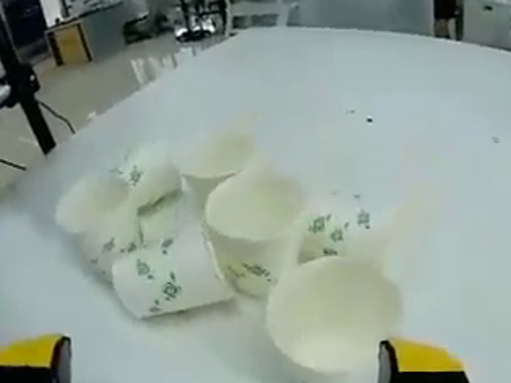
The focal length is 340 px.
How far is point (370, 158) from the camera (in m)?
0.395
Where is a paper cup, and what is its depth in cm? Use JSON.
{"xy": [255, 211], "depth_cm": 24.2}
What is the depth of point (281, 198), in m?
0.245
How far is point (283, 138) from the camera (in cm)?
46.7
